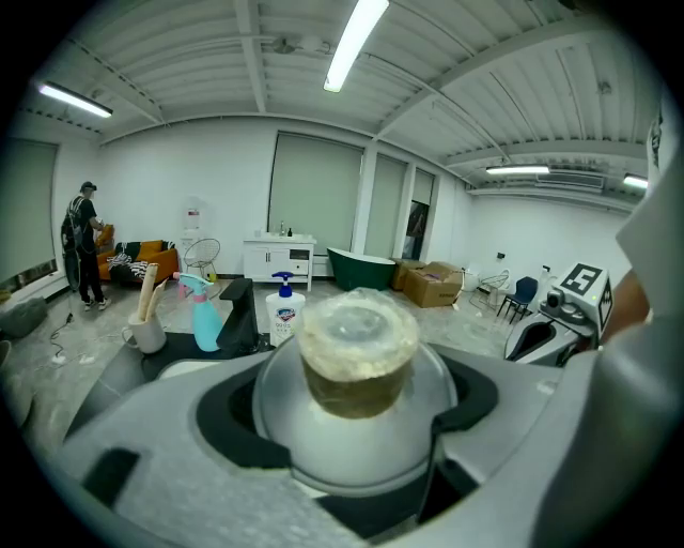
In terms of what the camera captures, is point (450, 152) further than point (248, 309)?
Yes

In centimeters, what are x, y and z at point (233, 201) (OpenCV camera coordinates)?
(-180.0, -110.2, 215.2)

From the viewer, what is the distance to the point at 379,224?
10.726ft

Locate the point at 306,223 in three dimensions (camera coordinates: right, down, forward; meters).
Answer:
(-0.712, -0.846, 2.754)

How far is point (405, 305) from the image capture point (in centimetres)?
244.2

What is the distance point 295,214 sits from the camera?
8.710 ft

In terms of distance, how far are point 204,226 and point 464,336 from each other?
13.602 feet

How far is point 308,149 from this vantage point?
239.0 cm

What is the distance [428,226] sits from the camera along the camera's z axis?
143.88 inches

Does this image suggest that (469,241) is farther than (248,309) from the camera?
Yes

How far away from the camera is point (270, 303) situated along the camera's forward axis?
341mm

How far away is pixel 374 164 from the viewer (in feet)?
8.75

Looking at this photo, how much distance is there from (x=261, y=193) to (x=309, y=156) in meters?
1.05

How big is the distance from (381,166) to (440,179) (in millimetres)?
1588

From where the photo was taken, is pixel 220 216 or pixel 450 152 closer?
pixel 220 216

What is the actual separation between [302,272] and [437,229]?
3303 mm

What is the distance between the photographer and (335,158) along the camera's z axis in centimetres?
257.4

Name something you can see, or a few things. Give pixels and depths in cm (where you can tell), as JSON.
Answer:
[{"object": "person", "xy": [84, 243]}, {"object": "bottle", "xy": [285, 313], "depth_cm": 35.0}]
